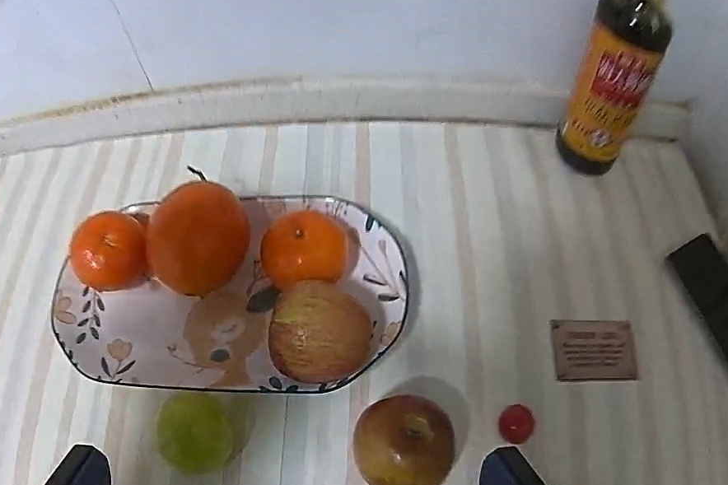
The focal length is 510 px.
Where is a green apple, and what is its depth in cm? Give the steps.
Pixel: (195, 433)
Opposite edges: (155, 430), (234, 438)
Size in the image = √((234 − 155)² + (438 − 430)²) = 79 px
True size ≈ 5.1 cm
Depth = focal length × true size / size in the image = 510 × 5.1 / 79 = 32.9 cm
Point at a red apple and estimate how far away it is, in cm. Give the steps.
Pixel: (403, 447)
Opposite edges: (352, 451), (455, 443)
Size in the image = √((455 − 352)² + (451 − 443)²) = 103 px
True size ≈ 6.1 cm
Depth = focal length × true size / size in the image = 510 × 6.1 / 103 = 30.2 cm
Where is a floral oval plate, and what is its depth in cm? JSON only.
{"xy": [378, 240], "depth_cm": 37.2}
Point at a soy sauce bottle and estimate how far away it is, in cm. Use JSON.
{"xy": [617, 75], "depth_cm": 29.8}
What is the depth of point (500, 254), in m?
0.38
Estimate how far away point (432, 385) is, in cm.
34.6
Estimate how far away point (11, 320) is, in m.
0.41
